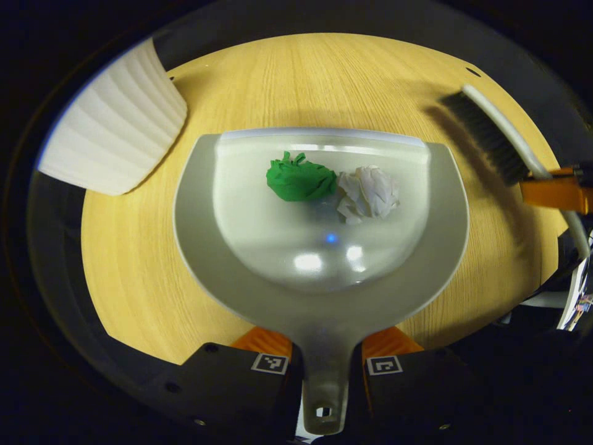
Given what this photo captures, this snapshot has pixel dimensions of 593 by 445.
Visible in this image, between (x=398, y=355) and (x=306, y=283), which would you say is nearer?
(x=398, y=355)

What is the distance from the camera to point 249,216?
0.151m

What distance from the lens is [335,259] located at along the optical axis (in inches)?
5.51

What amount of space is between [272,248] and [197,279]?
0.205 ft

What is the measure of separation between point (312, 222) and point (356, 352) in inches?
4.09

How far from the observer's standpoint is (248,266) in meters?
0.144

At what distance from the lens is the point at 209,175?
0.151 meters

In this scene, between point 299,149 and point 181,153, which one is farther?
point 181,153

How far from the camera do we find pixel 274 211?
15.0 cm

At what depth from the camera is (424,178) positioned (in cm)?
13.8

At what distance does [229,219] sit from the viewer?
0.498ft

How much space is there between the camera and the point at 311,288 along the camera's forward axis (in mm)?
137

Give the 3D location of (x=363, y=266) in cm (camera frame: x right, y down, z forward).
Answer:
(4.9, 3.7, 13.6)

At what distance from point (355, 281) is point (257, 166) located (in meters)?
0.127

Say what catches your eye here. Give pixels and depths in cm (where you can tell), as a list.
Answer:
- ribbed white garbage bin (115, 126)
- green paper ball (299, 180)
- dustpan (322, 247): 14.3 cm
- wooden desktop (134, 278)
- white paper ball (369, 193)
- small broom (495, 139)

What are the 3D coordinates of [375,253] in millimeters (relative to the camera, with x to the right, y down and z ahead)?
(58, 26, 137)

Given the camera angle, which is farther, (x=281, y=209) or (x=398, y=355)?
(x=281, y=209)

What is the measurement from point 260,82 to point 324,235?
10.18 inches
